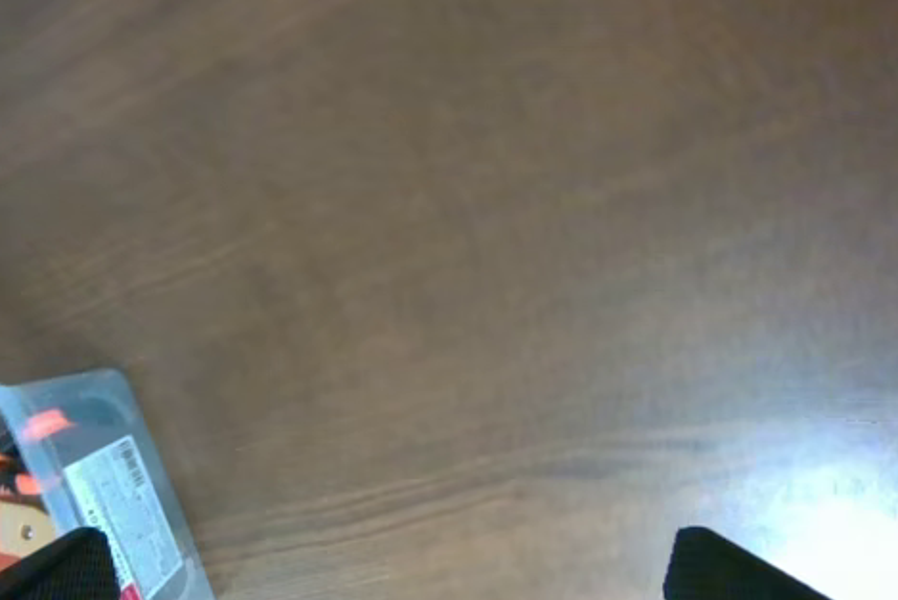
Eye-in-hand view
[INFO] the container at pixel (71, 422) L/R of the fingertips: left
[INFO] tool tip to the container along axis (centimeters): 19
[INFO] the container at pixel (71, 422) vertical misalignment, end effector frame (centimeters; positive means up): -10
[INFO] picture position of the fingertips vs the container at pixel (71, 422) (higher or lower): lower
